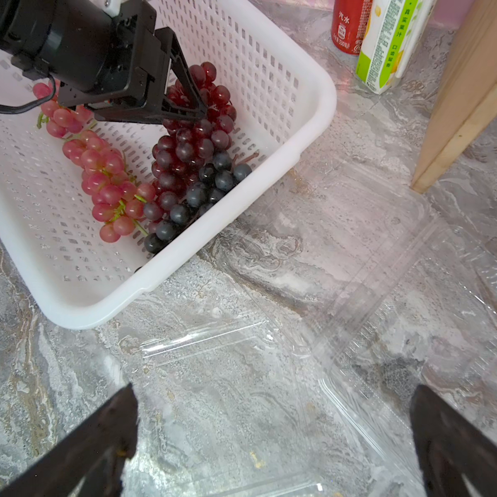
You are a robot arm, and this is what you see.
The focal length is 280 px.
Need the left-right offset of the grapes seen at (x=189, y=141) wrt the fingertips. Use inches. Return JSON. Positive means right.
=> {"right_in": -3}
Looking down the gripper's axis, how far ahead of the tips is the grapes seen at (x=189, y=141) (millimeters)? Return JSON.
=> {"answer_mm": 233}
